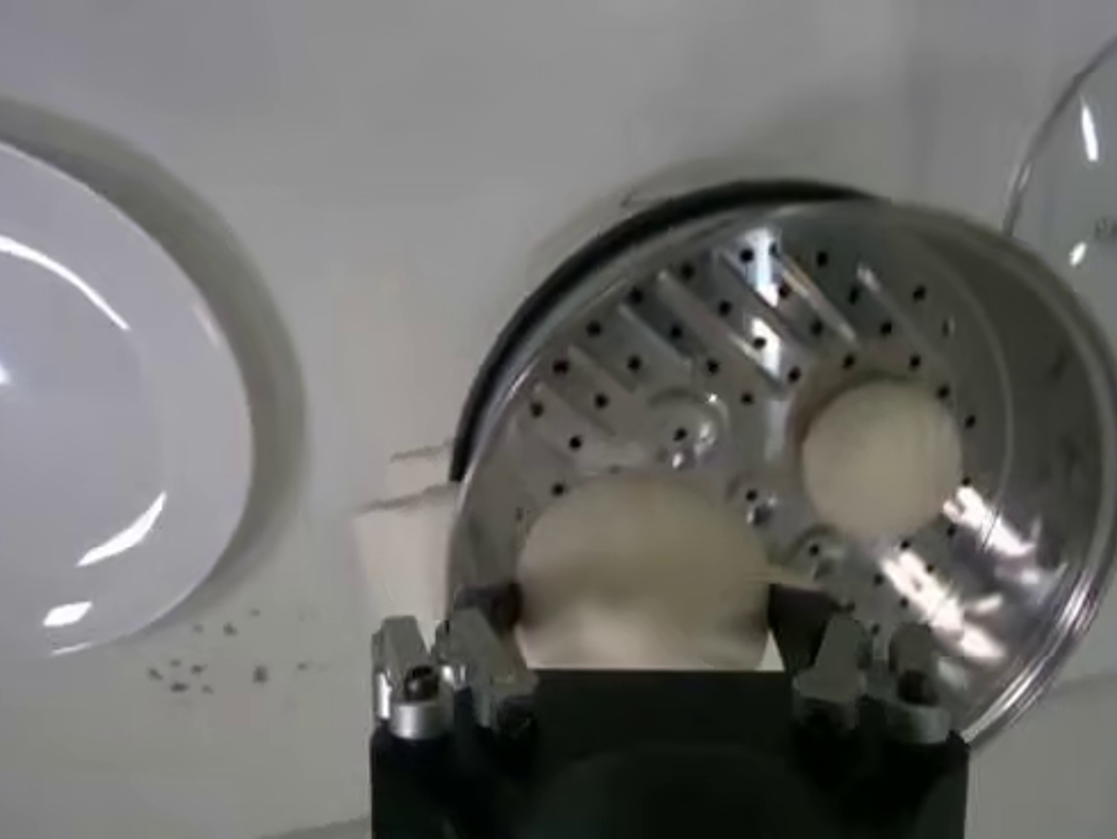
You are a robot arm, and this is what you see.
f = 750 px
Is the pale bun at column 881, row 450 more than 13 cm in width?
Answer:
No
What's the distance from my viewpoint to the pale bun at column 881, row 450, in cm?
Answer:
33.6 cm
